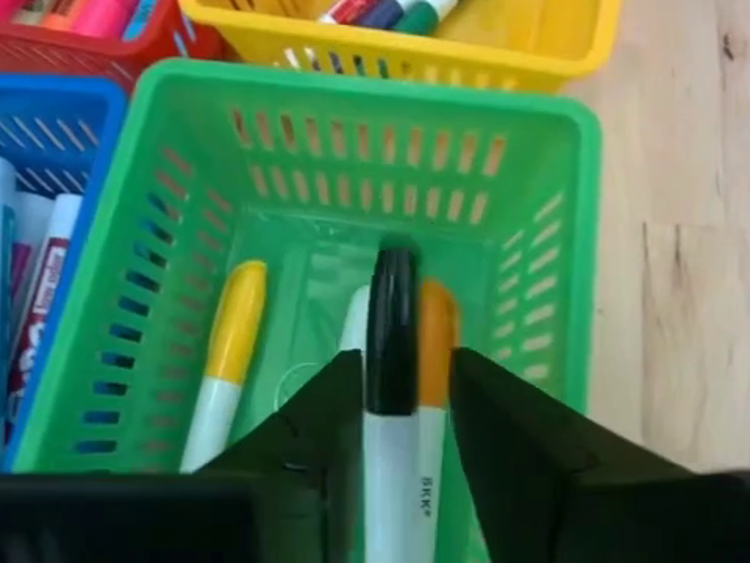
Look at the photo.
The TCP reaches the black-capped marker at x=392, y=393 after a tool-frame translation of 0.3 cm left, 1.3 cm down and 1.3 cm forward.
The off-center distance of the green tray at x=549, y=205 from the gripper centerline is 3.6 cm right.
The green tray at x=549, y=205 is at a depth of 12.6 cm.
